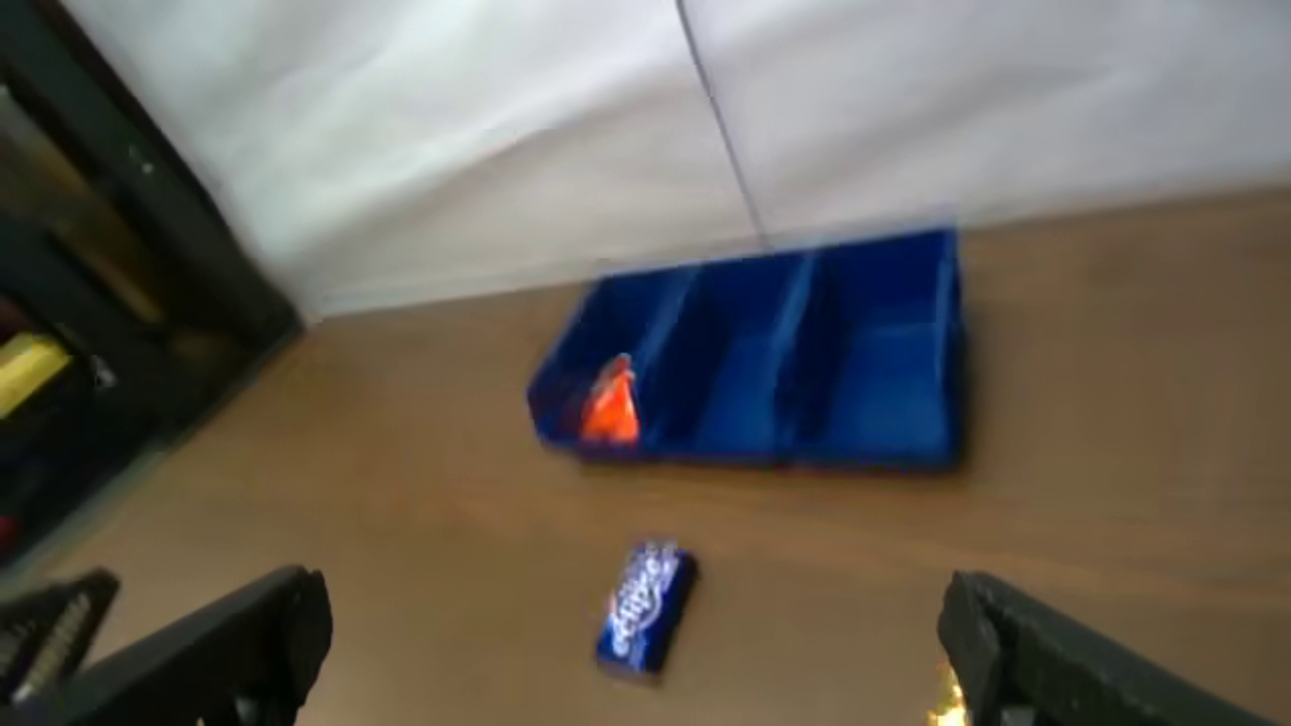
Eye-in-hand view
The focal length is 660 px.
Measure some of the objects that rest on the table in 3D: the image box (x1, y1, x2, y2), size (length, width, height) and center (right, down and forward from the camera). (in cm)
blue snack package: [595, 540, 698, 678]; [7.6, 3.6, 2.8]; [0.4, 14.9, 39.0] cm

